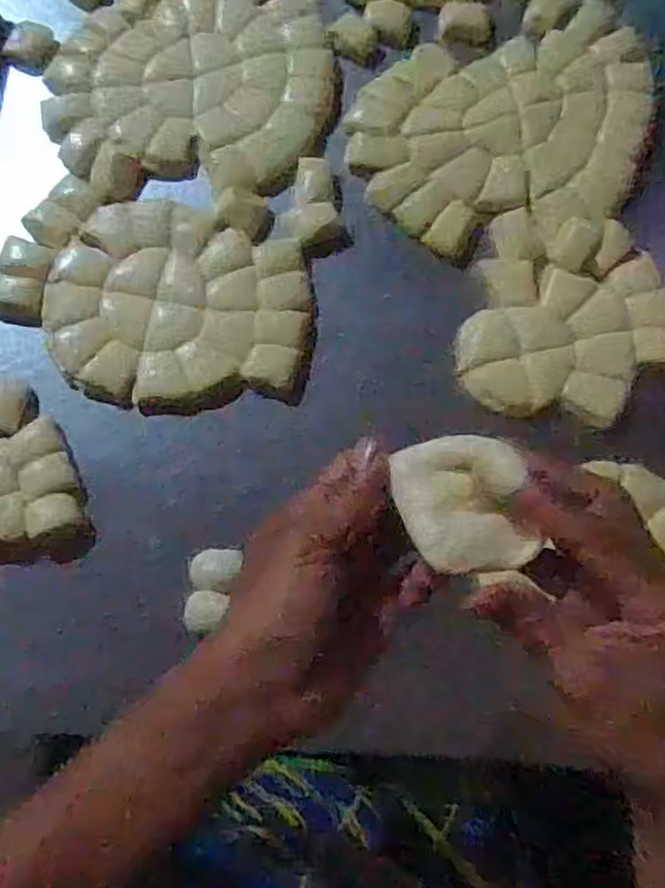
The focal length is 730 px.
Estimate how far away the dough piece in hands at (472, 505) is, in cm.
32.1
